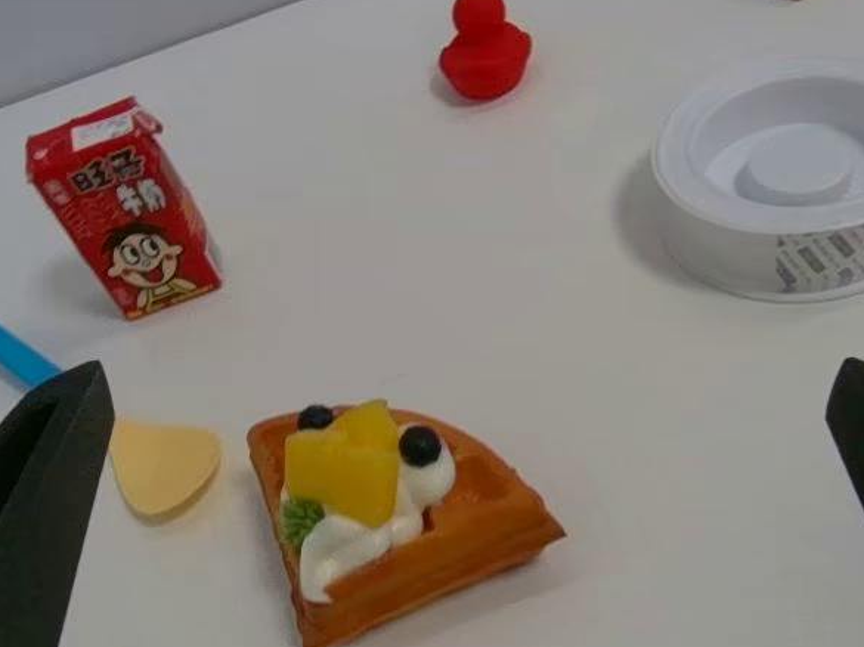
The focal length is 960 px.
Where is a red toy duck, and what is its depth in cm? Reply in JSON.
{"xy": [486, 56], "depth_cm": 45.8}
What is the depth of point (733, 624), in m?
0.272
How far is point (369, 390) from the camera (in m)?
0.371
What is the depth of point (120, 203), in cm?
39.5
